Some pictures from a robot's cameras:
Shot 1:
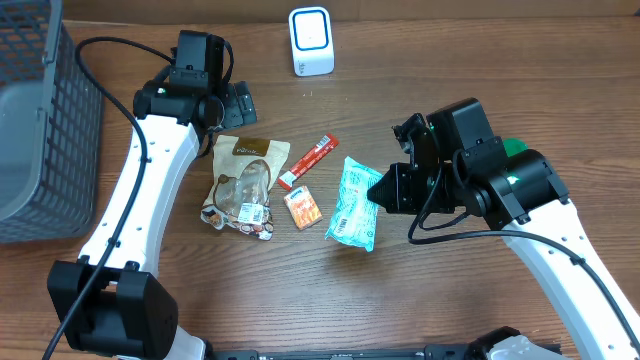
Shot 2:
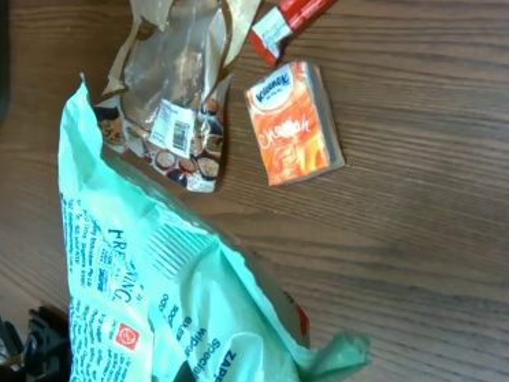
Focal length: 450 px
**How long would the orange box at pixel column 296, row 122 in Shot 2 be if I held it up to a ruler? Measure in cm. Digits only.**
8.0

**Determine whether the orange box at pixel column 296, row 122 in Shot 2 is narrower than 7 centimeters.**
Yes

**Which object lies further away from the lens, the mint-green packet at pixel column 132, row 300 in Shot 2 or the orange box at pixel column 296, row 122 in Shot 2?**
orange box

